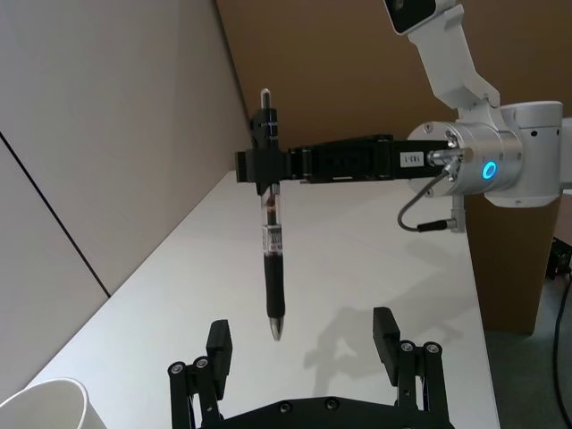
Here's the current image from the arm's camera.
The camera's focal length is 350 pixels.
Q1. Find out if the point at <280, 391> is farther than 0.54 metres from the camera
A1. No

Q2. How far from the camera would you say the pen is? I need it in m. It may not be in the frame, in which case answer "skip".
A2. Depth: 0.211 metres.

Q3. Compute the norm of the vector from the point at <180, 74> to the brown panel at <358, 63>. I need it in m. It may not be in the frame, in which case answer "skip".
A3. Around 0.384 metres, point to point.

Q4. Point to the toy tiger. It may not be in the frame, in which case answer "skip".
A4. skip

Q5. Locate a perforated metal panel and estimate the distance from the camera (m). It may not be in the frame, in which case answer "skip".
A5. skip

